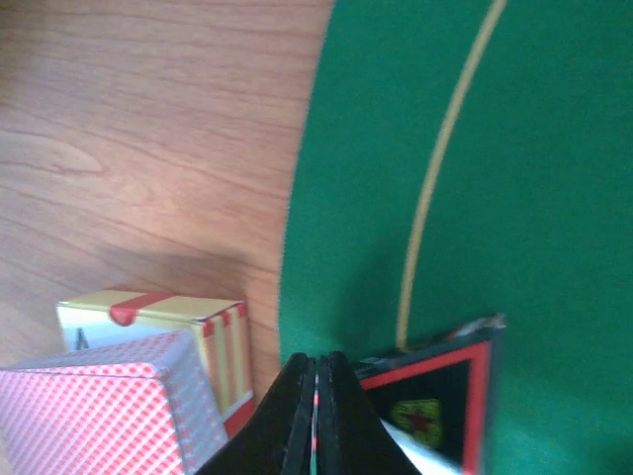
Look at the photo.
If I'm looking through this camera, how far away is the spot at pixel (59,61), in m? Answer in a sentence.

In camera coordinates, the spot at pixel (59,61) has a depth of 0.141 m.

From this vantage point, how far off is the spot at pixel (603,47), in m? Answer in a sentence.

The range from the camera to the spot at pixel (603,47) is 0.073 m.

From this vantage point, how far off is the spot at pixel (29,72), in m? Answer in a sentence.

The distance from the camera to the spot at pixel (29,72) comes out to 0.150 m.

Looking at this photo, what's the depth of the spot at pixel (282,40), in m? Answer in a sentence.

In camera coordinates, the spot at pixel (282,40) has a depth of 0.103 m.

